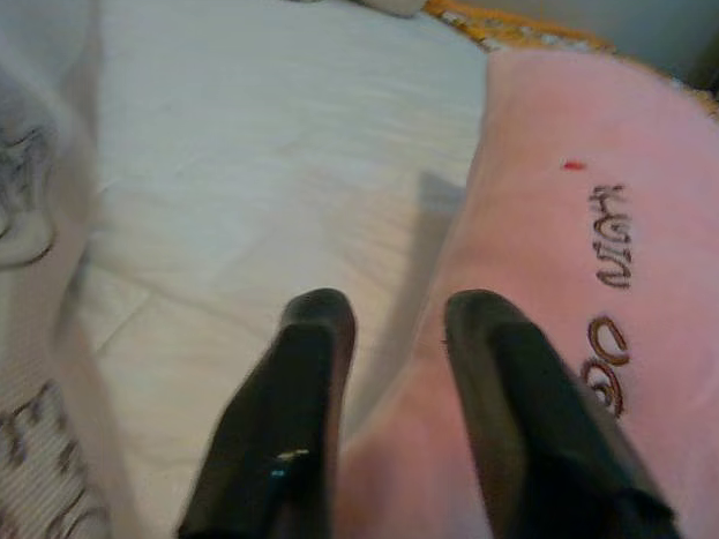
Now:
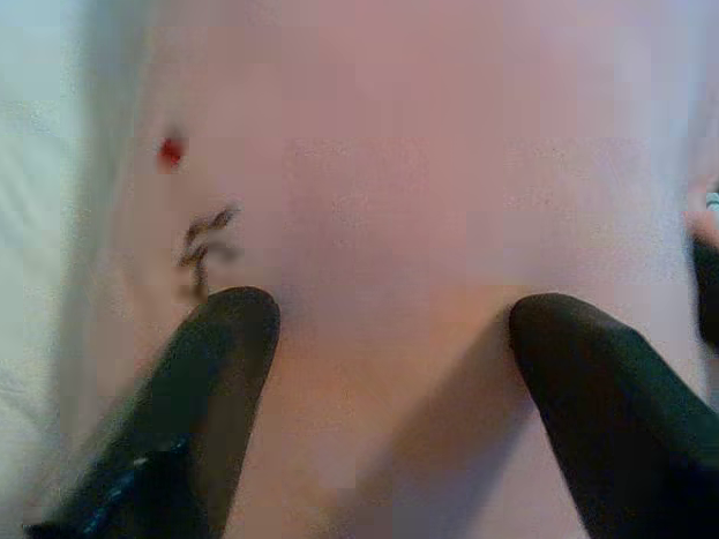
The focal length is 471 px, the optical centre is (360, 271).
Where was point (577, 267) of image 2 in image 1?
out of view
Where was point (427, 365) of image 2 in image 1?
out of view
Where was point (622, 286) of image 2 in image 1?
out of view
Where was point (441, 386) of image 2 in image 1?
out of view
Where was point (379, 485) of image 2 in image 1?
out of view
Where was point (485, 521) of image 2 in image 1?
out of view
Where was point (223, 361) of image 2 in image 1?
on the gripper
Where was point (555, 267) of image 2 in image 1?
out of view
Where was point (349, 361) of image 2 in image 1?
out of view
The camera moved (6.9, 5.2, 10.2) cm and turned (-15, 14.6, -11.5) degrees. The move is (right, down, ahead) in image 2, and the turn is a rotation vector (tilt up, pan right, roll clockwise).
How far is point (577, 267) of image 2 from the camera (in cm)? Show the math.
In image 1: out of view, so can't triangulate
Depth ≈ 10.4 cm
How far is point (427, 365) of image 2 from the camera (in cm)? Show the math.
In image 1: out of view, so can't triangulate
Depth ≈ 10.4 cm
